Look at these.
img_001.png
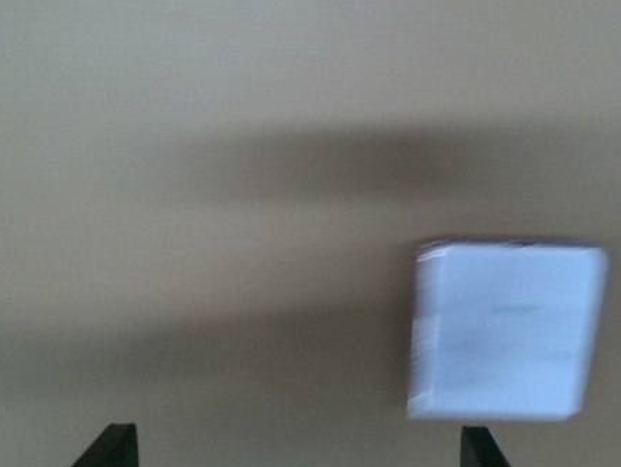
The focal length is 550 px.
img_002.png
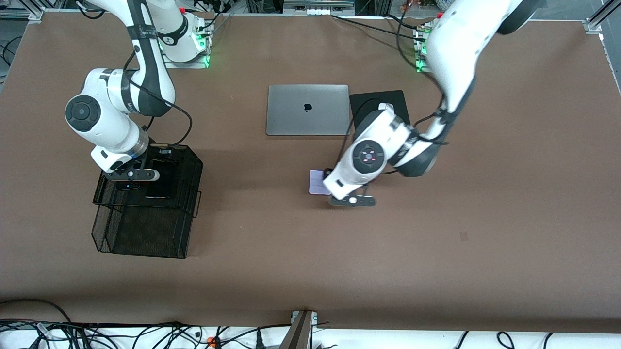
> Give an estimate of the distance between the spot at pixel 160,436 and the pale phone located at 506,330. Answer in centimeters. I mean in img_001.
17.3 cm
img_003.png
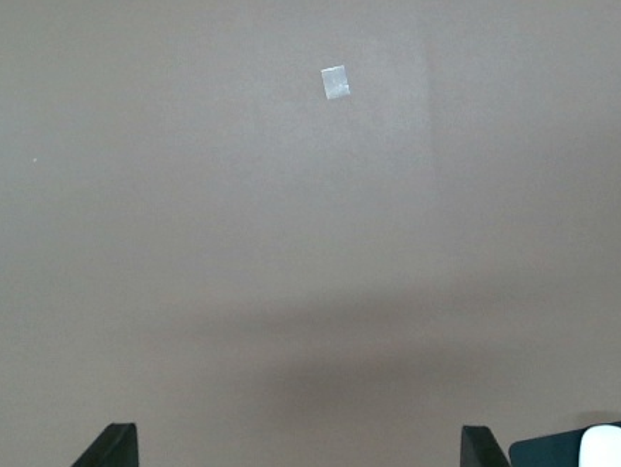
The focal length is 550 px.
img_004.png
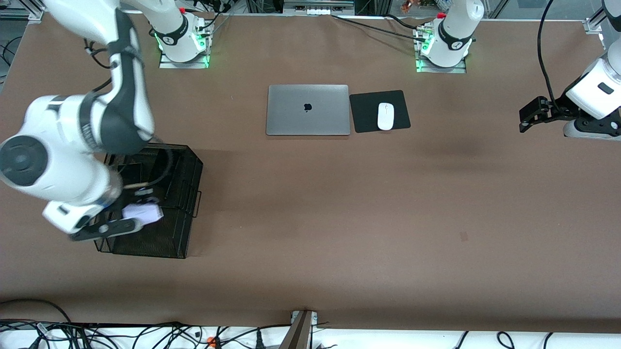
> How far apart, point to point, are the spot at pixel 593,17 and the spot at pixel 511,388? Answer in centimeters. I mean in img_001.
16.1 cm
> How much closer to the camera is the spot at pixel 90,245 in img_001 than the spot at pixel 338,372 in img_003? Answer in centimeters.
33.9 cm
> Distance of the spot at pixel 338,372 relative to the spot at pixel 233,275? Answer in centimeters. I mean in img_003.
15.1 cm
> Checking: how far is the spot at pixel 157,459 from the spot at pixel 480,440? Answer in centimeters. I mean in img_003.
55.7 cm
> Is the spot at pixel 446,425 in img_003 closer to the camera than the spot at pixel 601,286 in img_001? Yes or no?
No
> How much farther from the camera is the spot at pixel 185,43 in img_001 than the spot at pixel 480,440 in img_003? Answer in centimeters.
8.2 cm
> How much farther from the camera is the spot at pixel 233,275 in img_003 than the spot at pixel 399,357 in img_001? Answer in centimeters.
32.0 cm
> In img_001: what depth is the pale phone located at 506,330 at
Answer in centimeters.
23.6 cm
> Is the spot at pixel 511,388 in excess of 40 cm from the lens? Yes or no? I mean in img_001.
No
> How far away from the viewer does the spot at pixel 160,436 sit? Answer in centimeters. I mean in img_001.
27.2 cm
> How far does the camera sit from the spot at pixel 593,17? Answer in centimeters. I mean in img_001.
21.0 cm
